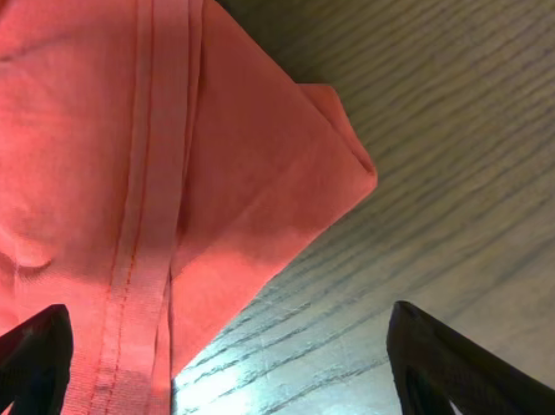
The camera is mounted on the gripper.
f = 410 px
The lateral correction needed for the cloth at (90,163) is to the left.
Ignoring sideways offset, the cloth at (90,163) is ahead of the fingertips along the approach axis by 3 in.
